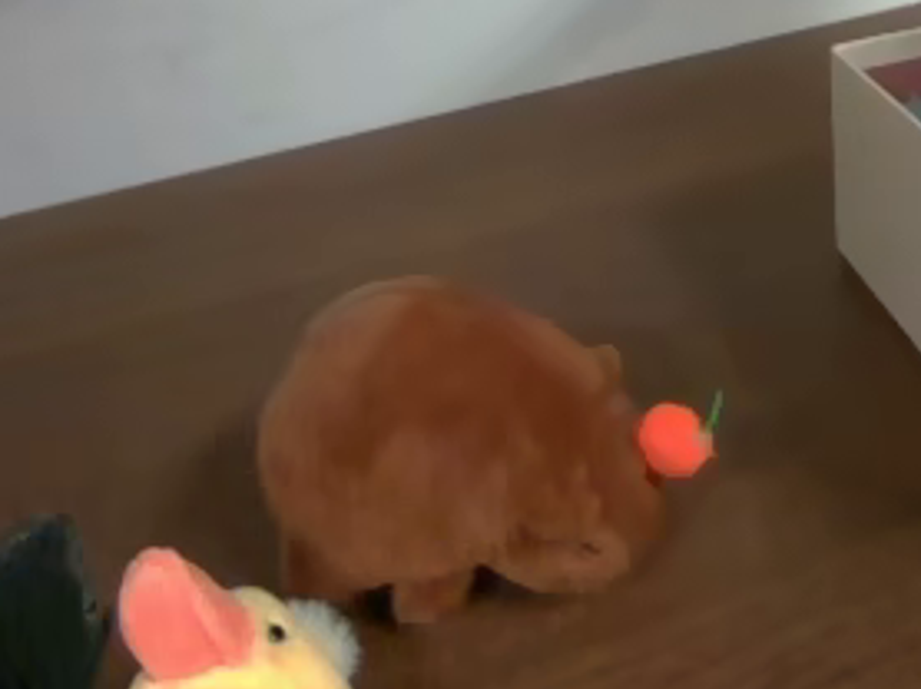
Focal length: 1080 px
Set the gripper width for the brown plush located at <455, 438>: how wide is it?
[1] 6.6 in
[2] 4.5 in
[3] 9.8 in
2
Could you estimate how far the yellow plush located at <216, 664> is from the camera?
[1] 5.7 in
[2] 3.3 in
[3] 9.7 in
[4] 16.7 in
3
